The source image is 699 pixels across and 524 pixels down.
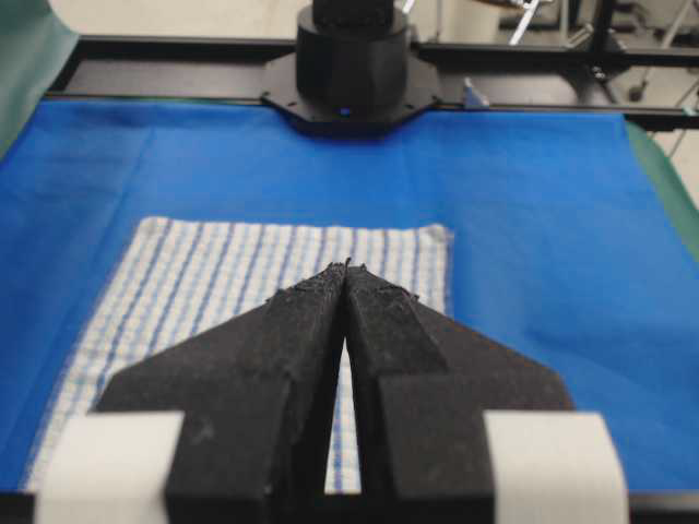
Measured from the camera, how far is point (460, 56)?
68.1 cm

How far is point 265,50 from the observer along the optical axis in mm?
664

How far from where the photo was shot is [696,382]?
91mm
